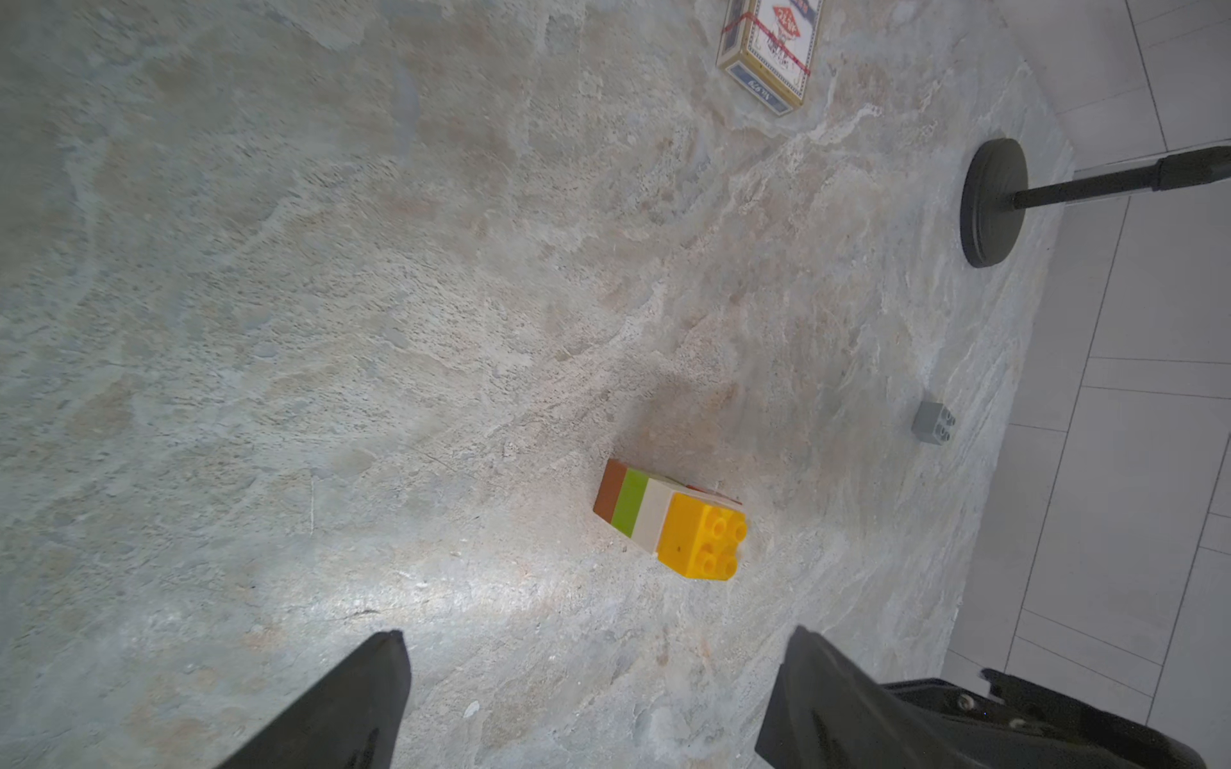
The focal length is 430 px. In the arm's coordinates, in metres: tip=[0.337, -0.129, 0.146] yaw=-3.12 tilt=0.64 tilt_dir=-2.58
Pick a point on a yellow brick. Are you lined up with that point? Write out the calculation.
Yellow brick: at (703, 530)
Where the gripper would land if lowered straight down: (450, 480)
Gap right in the picture ≈ 0.086 m
Gap up in the picture ≈ -0.015 m
Picture right, in the arm's axes = (cos(yaw), sin(yaw)) = (cos(-3.12), sin(-3.12)) = (-1.000, -0.022)
Picture up, in the arm's axes = (-sin(yaw), cos(yaw)) = (0.022, -1.000)
Move = gap right · picture right + gap up · picture up = 0.086 · (-1.000, -0.022) + (-0.015) · (0.022, -1.000) = (-0.086, 0.013) m
Goal = tip + move = (0.337, -0.129) + (-0.086, 0.013) = (0.251, -0.116) m
Length of the move = √((-0.086)² + 0.013²) = 0.087 m
Lined up (within 0.02 m)? 0.087 ≥ 0.02, so no
